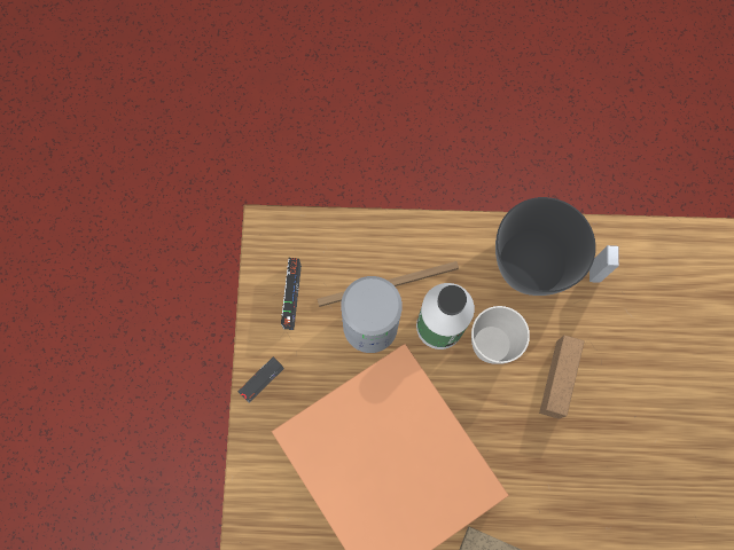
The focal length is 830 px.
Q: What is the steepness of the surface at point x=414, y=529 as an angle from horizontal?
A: approx. 0°
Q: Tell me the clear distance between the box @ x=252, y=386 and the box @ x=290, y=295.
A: approx. 38mm
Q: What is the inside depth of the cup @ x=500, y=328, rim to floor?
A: approx. 64mm
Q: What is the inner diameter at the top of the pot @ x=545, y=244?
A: approx. 111mm
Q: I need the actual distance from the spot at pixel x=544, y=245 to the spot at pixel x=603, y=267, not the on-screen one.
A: approx. 93mm
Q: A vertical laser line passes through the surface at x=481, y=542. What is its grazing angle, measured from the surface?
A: approx. 90°
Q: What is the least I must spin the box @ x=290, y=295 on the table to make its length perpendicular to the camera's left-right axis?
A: approx. 4°
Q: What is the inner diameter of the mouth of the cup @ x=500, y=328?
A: approx. 62mm
